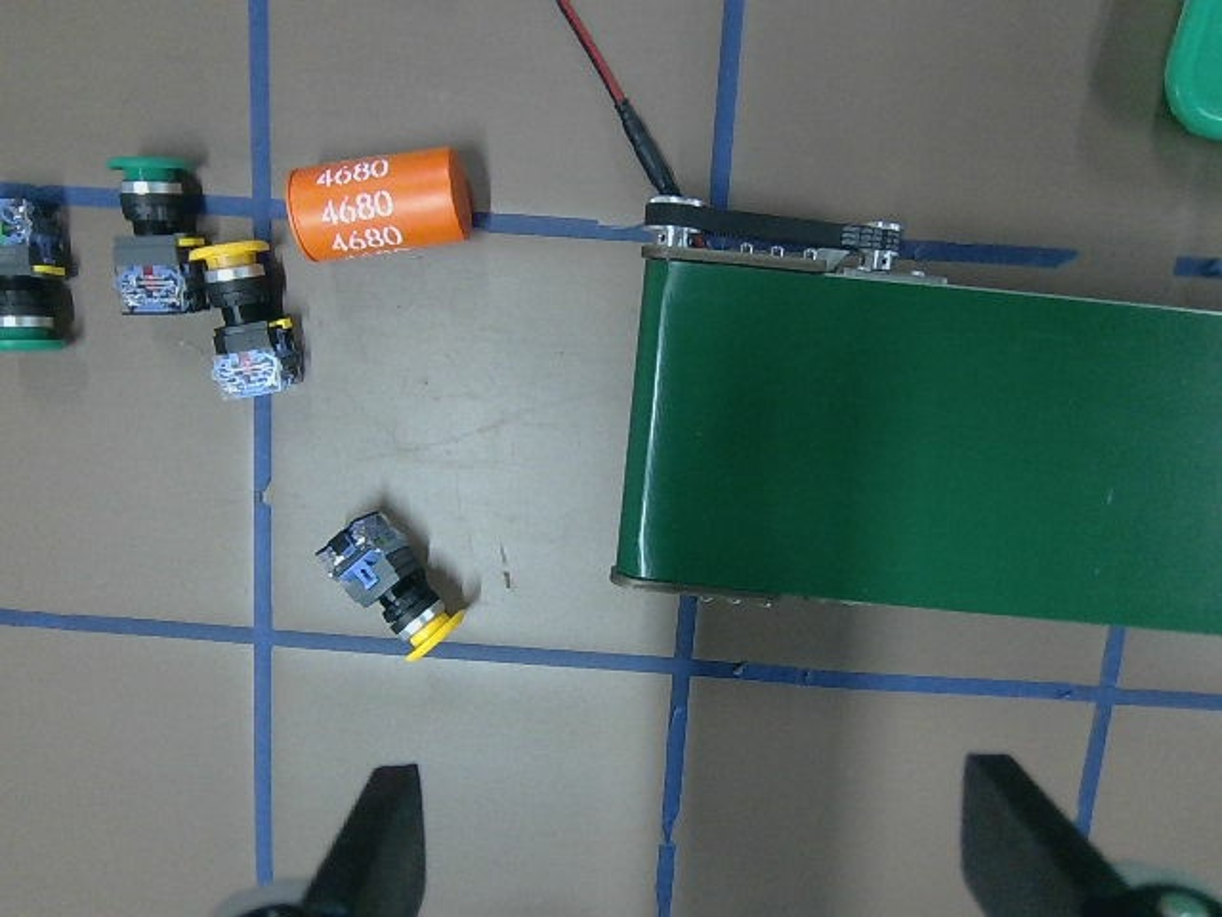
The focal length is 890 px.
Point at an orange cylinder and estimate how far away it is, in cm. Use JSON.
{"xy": [371, 205], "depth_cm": 42.1}
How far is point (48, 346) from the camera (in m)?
0.461
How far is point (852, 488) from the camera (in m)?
0.409
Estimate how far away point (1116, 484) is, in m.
0.407
